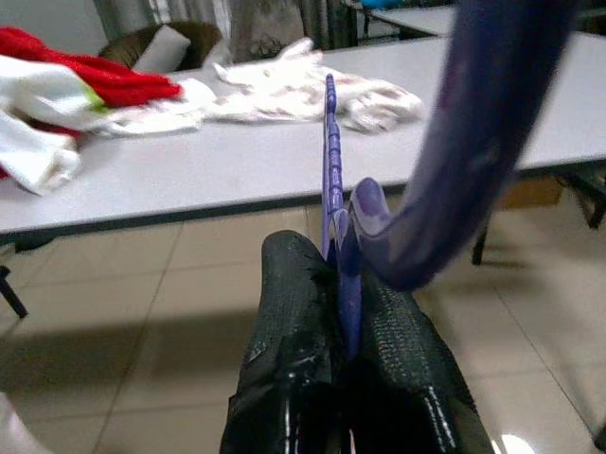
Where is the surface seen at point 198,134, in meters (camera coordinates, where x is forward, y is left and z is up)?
(0.568, 0.153, 0.133)

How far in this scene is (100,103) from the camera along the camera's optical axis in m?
0.557

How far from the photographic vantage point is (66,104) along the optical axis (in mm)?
508

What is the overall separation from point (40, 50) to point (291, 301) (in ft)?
2.168

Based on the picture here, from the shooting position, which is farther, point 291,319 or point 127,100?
point 127,100

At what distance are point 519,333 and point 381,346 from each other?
1.194m

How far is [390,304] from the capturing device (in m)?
0.065

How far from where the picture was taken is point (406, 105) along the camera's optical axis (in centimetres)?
49.1

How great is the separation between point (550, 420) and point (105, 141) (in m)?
1.084

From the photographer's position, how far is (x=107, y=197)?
42.9 cm

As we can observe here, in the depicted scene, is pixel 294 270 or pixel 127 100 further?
pixel 127 100

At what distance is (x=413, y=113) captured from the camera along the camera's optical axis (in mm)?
492

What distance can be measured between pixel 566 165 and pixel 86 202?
1.688 feet

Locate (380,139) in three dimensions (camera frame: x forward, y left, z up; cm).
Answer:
(46.2, -9.6, 10.2)

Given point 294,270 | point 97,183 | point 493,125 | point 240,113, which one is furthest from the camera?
point 240,113

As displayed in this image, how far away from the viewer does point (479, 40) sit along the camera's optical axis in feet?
0.164

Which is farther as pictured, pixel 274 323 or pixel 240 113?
pixel 240 113

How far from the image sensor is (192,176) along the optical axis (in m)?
0.455

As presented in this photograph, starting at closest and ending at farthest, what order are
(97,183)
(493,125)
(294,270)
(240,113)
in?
(493,125) → (294,270) → (97,183) → (240,113)

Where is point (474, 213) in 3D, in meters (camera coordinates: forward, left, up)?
(0.053, -0.024, 0.001)

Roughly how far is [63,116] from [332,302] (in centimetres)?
56.8

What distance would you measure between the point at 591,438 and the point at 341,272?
1089 millimetres

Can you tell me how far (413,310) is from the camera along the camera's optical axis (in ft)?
0.213
